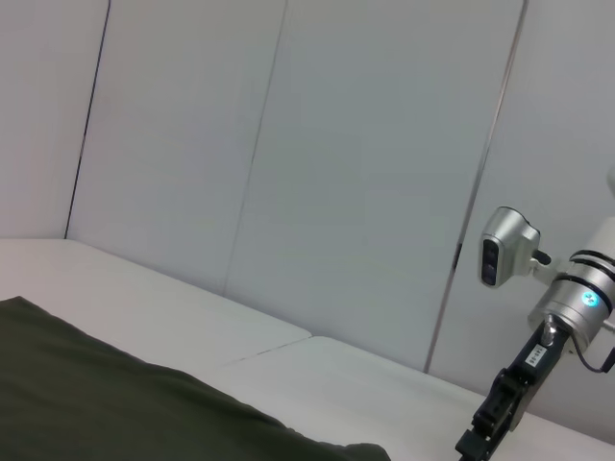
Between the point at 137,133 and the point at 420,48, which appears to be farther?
the point at 137,133

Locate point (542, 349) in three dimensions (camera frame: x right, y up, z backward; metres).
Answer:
(0.229, -0.109, -0.561)

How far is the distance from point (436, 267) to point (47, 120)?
0.745 meters

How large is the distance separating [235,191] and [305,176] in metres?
0.137

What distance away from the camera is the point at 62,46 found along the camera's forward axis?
1071mm

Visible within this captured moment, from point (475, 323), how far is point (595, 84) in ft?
1.204

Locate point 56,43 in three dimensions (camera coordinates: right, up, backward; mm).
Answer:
(-437, 342, -1057)

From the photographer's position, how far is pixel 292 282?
0.994 metres

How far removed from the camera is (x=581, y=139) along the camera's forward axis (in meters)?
0.803

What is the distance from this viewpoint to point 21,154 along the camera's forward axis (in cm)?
105.6

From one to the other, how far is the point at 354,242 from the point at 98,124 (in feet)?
1.890

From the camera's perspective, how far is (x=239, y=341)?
2.704ft

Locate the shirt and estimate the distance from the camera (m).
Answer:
(105, 394), 0.559 m

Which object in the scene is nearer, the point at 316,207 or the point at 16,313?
the point at 16,313

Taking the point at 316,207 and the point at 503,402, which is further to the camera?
the point at 316,207

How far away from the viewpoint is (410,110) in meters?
0.904

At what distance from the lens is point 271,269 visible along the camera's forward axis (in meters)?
1.011

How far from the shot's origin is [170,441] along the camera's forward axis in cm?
50.3
